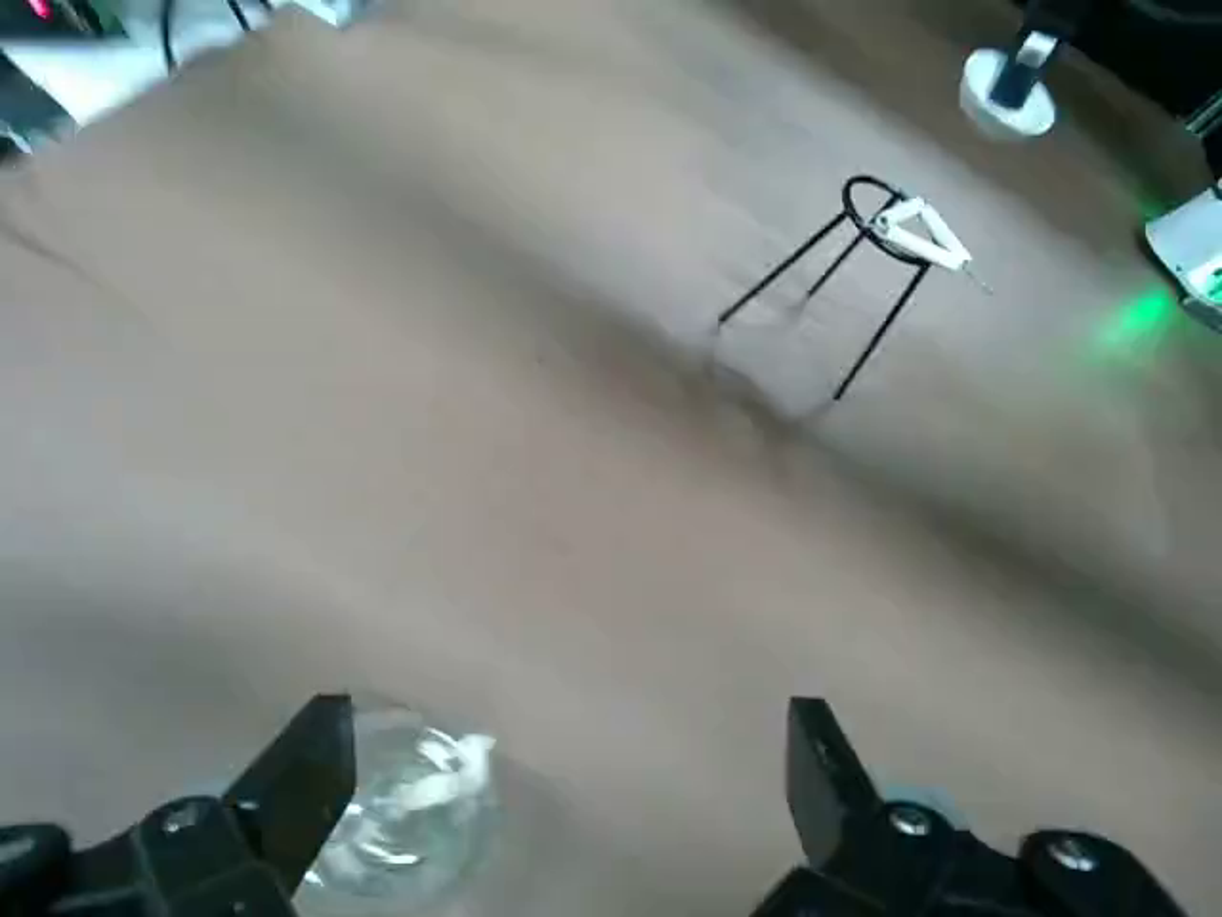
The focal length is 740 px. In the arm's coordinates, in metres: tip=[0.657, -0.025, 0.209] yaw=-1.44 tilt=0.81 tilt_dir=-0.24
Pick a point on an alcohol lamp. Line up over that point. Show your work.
Alcohol lamp: pixel (411, 803)
Going straight down, the gripper lands at: (427, 847)
Error right in the picture ≈ -0.010 m
Error up in the picture ≈ 0.016 m
Picture right, in the arm's axes = (cos(yaw), sin(yaw)) = (cos(-1.44), sin(-1.44)) = (0.130, -0.991)
Picture up, in the arm's axes = (-sin(yaw), cos(yaw)) = (0.991, 0.130)
Move = error right × picture right + error up × picture up = -0.010 × (0.130, -0.991) + 0.016 × (0.991, 0.130) = (0.015, 0.012) m
Goal = tip + move = (0.657, -0.025) + (0.015, 0.012) = (0.672, -0.013) m
Length of the move = √(0.015² + 0.012²) = 0.019 m
Lined up to begin with (within 0.02 m)? 0.019 < 0.02, so yes
